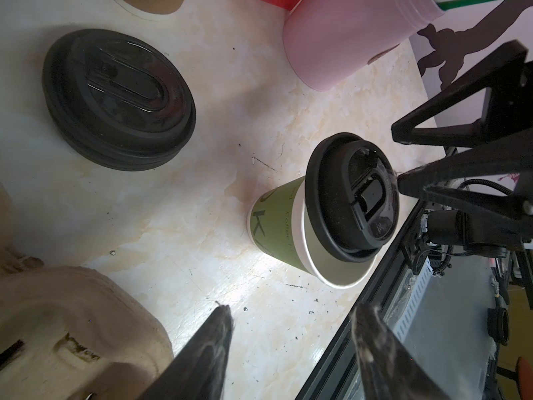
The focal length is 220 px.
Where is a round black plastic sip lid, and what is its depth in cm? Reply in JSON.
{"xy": [120, 102], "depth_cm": 14.2}
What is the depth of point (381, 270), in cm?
36.6
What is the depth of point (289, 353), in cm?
25.0
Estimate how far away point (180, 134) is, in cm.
17.3
